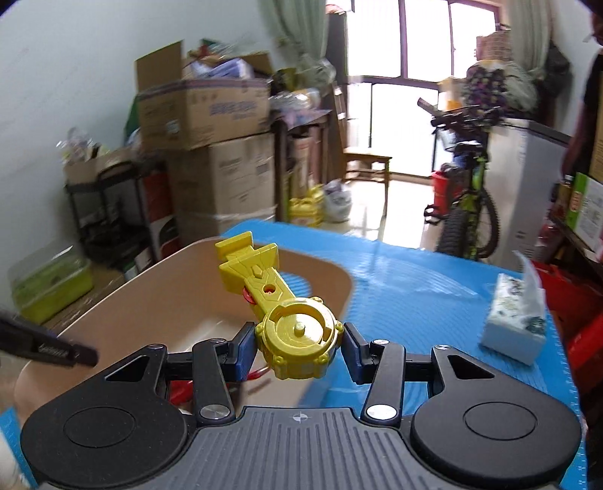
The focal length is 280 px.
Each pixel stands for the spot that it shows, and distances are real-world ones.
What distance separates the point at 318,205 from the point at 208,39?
1332mm

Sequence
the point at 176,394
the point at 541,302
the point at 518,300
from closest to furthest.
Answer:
1. the point at 176,394
2. the point at 541,302
3. the point at 518,300

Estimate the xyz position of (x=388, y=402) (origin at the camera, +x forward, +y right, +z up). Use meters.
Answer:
(0.059, 0.022, -0.038)

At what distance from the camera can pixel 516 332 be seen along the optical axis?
0.844ft

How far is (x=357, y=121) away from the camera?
2.481 m

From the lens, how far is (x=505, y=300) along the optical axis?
299 millimetres

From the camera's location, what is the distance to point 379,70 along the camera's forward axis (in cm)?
244.9

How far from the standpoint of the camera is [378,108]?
8.758ft

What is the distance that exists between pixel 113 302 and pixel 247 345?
0.632ft

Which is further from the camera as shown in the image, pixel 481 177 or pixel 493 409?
pixel 481 177

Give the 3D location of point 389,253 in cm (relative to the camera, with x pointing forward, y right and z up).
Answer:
(52.1, 16.7, -1.4)

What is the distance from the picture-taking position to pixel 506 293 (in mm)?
309

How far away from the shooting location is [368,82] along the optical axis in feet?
8.346

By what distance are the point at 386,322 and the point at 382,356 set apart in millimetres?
291

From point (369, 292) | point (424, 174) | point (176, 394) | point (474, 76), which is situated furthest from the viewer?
point (424, 174)

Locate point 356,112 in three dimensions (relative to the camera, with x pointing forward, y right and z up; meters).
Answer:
(2.383, 0.504, 1.227)

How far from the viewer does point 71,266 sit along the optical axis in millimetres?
701

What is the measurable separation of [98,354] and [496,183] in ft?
5.900

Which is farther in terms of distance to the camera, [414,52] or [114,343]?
[414,52]

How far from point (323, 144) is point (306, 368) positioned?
1880 mm

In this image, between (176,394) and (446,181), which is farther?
(446,181)

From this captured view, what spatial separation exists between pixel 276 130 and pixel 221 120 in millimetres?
341

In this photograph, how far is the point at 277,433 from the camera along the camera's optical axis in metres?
0.049
